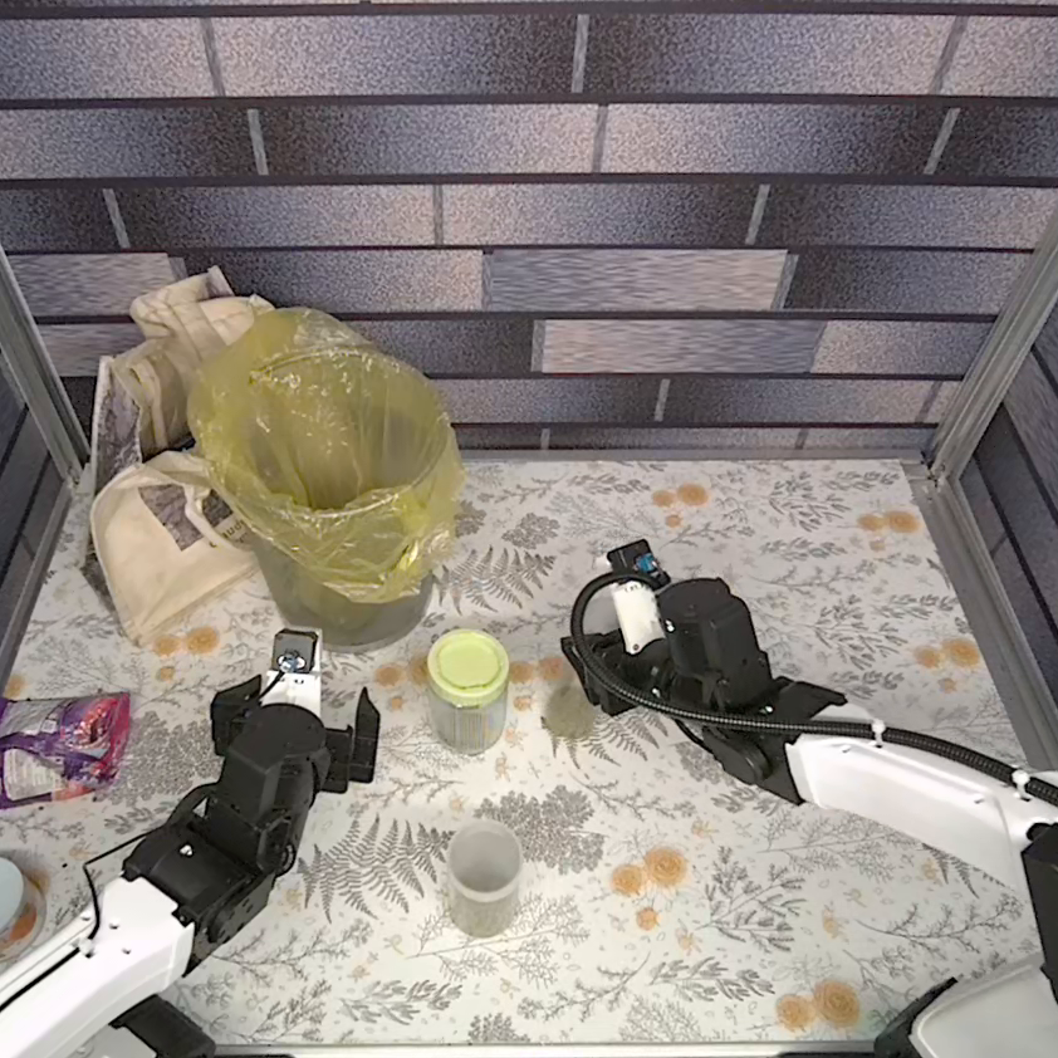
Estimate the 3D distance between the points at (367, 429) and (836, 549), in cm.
60.2
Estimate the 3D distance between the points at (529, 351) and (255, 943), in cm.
74.0
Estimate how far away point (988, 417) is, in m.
1.188
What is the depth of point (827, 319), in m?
1.122
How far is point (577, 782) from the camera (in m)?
0.943
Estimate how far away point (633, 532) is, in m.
1.157
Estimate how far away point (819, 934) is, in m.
0.847
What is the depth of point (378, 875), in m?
0.881
